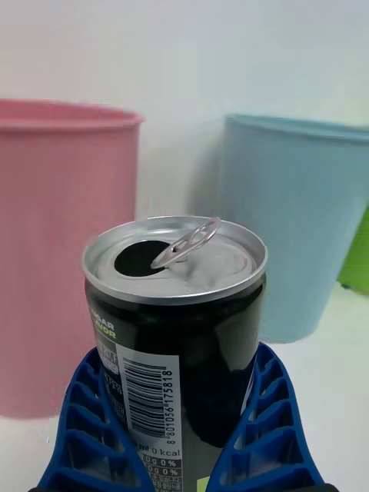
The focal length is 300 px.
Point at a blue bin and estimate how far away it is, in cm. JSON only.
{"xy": [300, 224], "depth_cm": 26.7}
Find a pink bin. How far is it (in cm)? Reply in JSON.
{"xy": [62, 254], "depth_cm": 17.9}
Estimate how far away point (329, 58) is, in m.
0.373
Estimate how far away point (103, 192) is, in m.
0.180
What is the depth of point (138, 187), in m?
0.371
